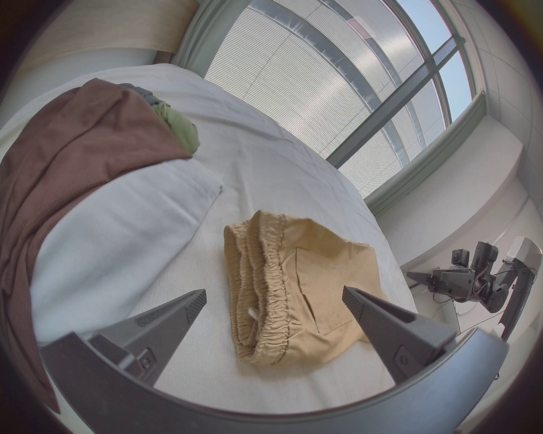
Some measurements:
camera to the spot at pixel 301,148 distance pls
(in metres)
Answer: 0.836
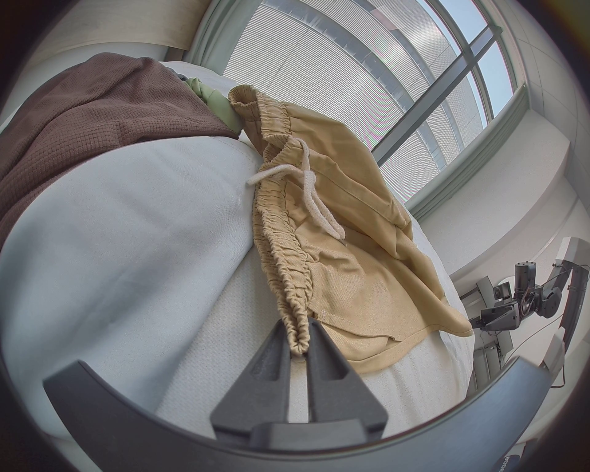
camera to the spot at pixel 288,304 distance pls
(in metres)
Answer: 0.076
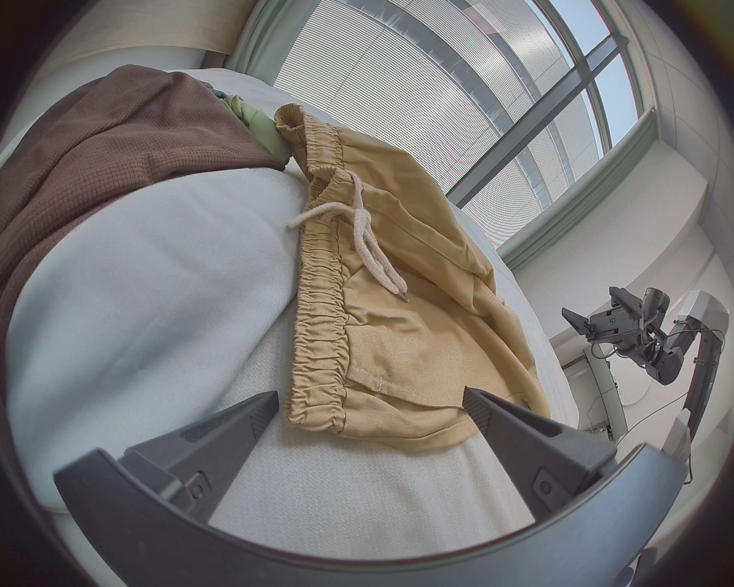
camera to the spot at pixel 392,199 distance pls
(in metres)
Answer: 0.159
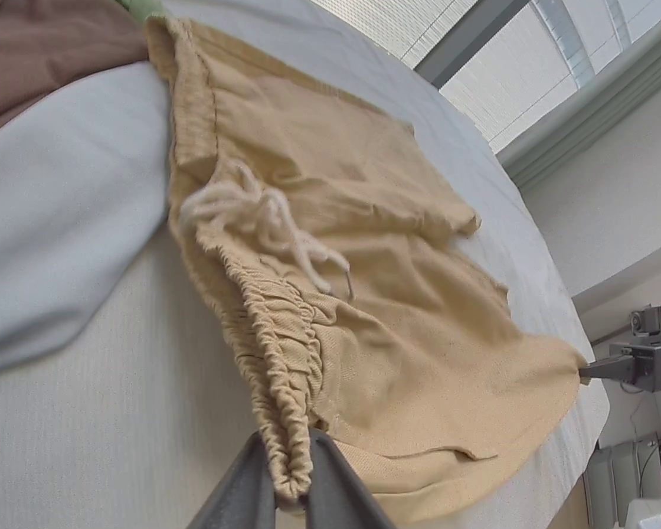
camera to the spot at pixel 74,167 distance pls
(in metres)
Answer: 0.110
